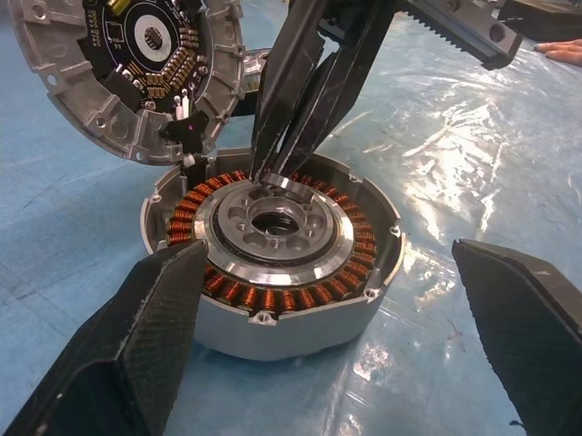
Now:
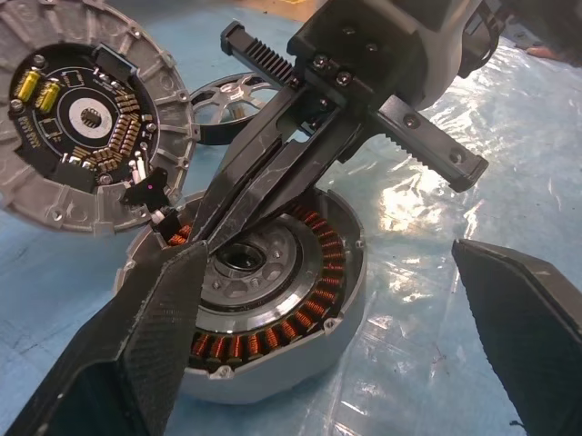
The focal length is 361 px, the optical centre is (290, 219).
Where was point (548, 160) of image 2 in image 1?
[568, 155]
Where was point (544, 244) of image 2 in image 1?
[563, 234]
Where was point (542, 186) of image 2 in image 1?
[561, 179]
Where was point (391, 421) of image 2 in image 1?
[404, 393]
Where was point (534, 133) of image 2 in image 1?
[552, 130]
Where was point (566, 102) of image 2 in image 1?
out of view
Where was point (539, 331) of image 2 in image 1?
on the gripper
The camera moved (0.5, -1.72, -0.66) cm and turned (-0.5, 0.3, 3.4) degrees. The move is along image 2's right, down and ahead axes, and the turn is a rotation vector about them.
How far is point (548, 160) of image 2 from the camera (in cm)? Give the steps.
Match in image 1: (568, 155)
Lens distortion: small
Without the rotation = (568, 155) rotated by (0.5, -0.3, -3.4) degrees = (561, 136)
Parallax in y = 136 − 160 = -24 px
Pixels from centre = 136 − 219 = -83 px
Depth = (focal length × move down − pixels from centre × move ahead) / parallax = (361 × (-1.72) − (-83) × (-0.66)) / (-24) = (-620.92 − 54.78) / (-24) = -675.7 / (-24) = 28.2 cm
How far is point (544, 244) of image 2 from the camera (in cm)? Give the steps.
Match in image 1: (563, 234)
Lens distortion: small
Without the rotation = (563, 234) rotated by (0.5, -0.3, -3.4) degrees = (560, 215)
Parallax in y = 215 − 244 = -29 px
Pixels from centre = 215 − 219 = -4 px
Depth = (focal length × move down − pixels from centre × move ahead) / parallax = (361 × (-1.72) − (-4) × (-0.66)) / (-29) = (-620.92 − 2.64) / (-29) = -623.56 / (-29) = 21.5 cm
